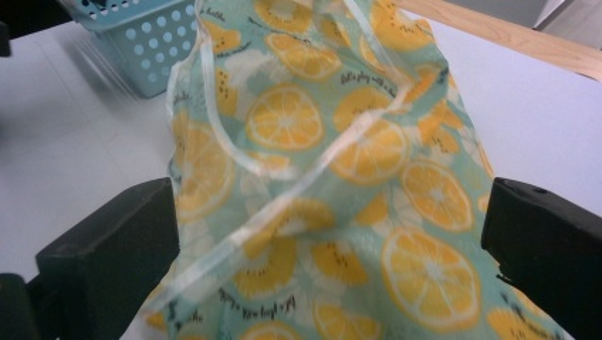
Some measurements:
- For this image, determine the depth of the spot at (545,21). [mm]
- 1433 millimetres.
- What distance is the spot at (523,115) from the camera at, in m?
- 0.277 metres.
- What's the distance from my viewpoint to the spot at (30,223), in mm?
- 237 millimetres.
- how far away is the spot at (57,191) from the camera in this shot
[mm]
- 255 millimetres.
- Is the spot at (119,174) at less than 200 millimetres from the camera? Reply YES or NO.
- NO.
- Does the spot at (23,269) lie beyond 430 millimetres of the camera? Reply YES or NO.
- NO.
